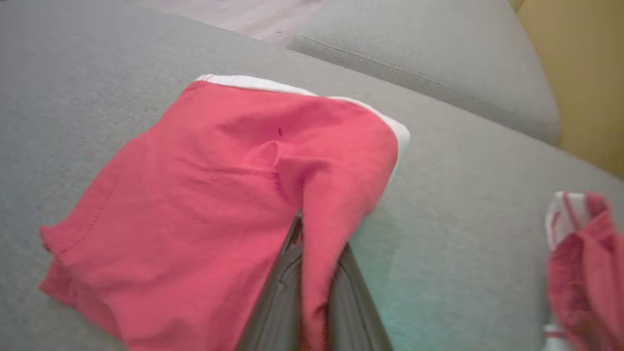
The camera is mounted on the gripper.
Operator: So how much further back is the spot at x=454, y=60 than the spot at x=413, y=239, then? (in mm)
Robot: 276
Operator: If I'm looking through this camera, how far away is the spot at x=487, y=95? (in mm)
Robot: 411
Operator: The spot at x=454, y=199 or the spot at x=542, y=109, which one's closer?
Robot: spot at x=454, y=199
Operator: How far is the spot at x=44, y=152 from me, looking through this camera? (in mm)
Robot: 165
